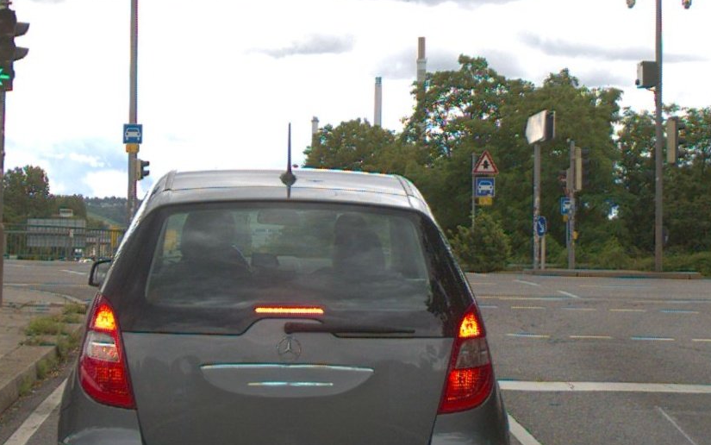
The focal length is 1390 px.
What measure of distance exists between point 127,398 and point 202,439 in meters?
0.31

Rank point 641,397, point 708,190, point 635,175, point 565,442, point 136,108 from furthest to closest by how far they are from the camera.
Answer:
point 708,190 > point 635,175 > point 136,108 > point 641,397 > point 565,442

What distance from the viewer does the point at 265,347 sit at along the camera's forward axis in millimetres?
5036

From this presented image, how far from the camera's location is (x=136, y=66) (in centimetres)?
4595

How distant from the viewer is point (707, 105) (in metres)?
60.6

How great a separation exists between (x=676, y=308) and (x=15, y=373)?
12201 millimetres

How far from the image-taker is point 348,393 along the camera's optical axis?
5.11 metres

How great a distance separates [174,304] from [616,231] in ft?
160

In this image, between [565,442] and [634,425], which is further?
[634,425]

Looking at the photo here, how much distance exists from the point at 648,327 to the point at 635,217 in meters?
39.5

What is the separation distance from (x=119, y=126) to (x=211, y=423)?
127 ft

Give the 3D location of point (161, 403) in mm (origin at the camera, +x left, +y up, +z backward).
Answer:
(703, -624, -5040)

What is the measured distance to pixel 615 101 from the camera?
59.3 meters

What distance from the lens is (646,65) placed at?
29.5 meters

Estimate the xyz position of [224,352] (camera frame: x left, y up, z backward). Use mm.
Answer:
(476, -449, -5051)

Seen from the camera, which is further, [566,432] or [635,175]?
[635,175]

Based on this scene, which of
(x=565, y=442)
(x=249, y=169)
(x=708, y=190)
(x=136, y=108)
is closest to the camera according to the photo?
(x=249, y=169)

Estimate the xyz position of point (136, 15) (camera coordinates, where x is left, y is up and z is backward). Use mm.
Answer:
(7298, 6551, -46004)

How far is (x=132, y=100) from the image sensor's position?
4585 centimetres

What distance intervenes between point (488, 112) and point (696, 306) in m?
51.6

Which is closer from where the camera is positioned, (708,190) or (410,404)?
(410,404)

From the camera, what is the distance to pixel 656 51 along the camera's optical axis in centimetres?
2967

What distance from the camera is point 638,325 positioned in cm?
1711
